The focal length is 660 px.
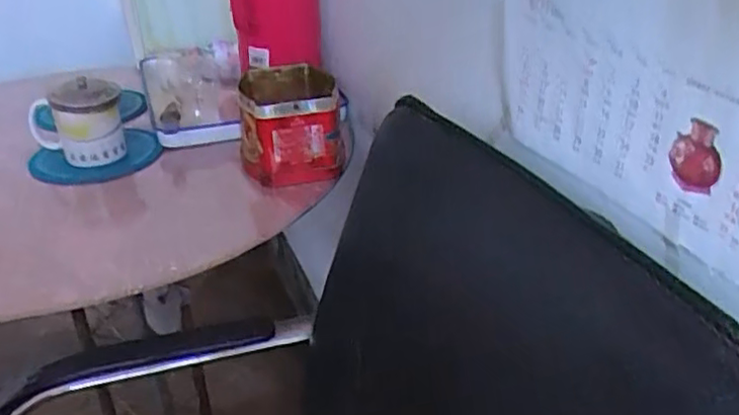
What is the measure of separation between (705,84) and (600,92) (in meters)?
0.091

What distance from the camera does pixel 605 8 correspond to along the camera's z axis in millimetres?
443

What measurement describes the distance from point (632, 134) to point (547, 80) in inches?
3.99

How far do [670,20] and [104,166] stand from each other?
72.7 centimetres

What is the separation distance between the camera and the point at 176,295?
3.341 ft

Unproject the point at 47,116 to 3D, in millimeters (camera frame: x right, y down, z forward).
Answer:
(-445, -125, 913)

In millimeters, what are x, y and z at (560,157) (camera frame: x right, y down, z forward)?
(152, -40, 526)

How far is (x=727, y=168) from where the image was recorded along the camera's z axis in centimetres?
37.3

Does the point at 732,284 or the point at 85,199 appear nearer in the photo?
the point at 732,284

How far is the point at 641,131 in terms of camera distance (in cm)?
43.7

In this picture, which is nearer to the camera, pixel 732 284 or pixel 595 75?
pixel 732 284

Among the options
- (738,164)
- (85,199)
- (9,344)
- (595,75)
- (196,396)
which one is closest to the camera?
(738,164)

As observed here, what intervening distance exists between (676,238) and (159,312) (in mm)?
824

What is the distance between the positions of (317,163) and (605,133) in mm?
411

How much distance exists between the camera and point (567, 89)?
0.503 meters

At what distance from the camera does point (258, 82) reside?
874 mm

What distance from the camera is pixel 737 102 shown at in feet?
1.188

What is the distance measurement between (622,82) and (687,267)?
0.129 meters

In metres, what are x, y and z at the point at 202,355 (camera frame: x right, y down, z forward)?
(-0.177, 0.157, 0.702)

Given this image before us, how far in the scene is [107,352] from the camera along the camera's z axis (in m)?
0.695

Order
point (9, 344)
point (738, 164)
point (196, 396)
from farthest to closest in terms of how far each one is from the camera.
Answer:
point (9, 344)
point (196, 396)
point (738, 164)

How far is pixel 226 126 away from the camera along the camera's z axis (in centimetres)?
88.6

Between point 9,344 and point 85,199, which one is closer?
point 85,199
